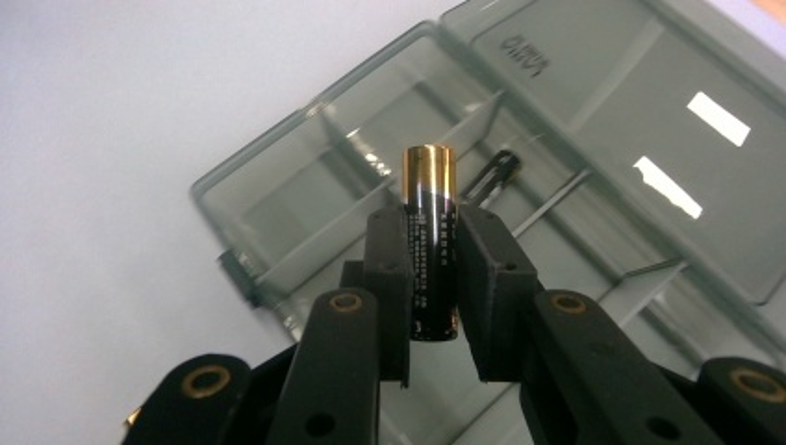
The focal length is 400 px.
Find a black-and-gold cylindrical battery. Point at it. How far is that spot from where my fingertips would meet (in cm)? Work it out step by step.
Where the fingertips would meet: at (424, 245), depth ≈ 11.2 cm
Black-and-gold cylindrical battery: at (429, 160), depth ≈ 10.1 cm
Forward = object depth − fingertip depth = 10.1 − 11.2 = -1.1 cm
Right of the fingertips ≈ 0.0 cm
Down from the fingertips ≈ -2.2 cm
Distance = √(forward² + right² + down²) = √((-1.1)² + 0.0² + (-2.2)²) = 2.5 cm
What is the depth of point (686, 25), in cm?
22.1
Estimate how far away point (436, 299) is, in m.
0.10
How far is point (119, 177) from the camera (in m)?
0.21
